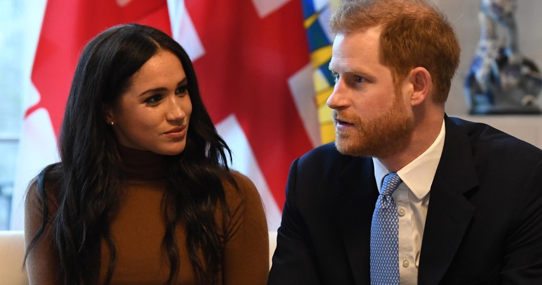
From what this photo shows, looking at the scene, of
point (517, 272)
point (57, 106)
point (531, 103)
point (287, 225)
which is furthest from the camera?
point (531, 103)

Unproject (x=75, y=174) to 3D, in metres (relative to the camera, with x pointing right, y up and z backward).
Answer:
(-0.44, -0.07, -3.57)

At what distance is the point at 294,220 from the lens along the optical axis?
336 cm

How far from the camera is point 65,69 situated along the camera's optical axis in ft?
16.0

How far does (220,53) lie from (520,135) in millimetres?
1169

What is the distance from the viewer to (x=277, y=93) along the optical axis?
17.2 feet

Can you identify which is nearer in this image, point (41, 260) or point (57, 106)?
point (41, 260)

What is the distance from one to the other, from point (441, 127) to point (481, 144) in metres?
0.09

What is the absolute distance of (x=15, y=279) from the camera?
387cm

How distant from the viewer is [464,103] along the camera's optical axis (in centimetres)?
646

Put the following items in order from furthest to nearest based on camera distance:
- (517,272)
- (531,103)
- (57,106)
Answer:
1. (531,103)
2. (57,106)
3. (517,272)

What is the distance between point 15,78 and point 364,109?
287 centimetres

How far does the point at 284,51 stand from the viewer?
5.31 metres

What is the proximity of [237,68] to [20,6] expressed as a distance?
2.97 ft

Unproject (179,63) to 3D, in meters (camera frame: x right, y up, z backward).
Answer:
(-0.21, 0.18, -3.55)

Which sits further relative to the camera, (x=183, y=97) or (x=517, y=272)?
(x=183, y=97)

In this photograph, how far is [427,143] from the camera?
314 cm

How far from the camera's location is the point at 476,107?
18.8 ft

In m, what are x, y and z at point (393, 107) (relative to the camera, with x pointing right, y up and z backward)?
(0.23, 0.07, -2.99)

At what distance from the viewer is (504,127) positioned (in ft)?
18.2

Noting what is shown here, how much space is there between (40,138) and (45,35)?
33 cm

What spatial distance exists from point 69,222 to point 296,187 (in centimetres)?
52

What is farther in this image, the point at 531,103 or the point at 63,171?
the point at 531,103
